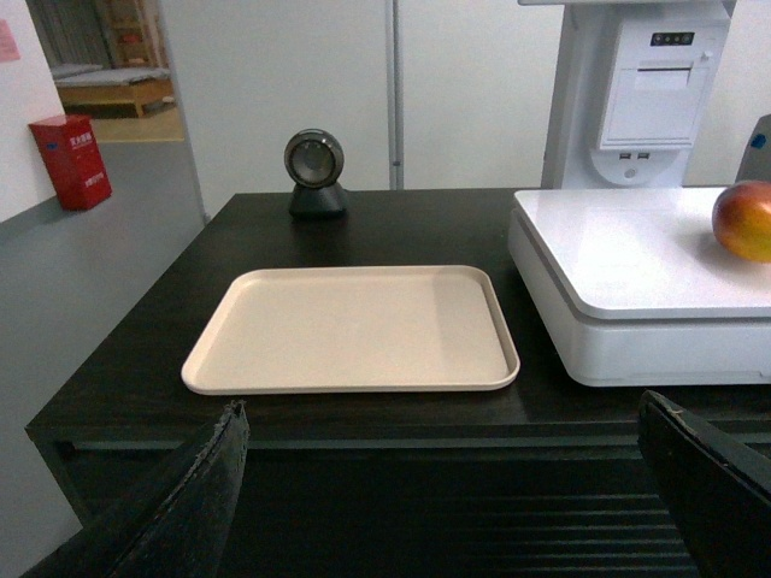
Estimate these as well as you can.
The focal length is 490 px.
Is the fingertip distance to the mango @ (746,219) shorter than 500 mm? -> yes
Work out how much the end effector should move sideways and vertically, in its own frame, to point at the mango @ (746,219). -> right: 279 mm and down: 73 mm
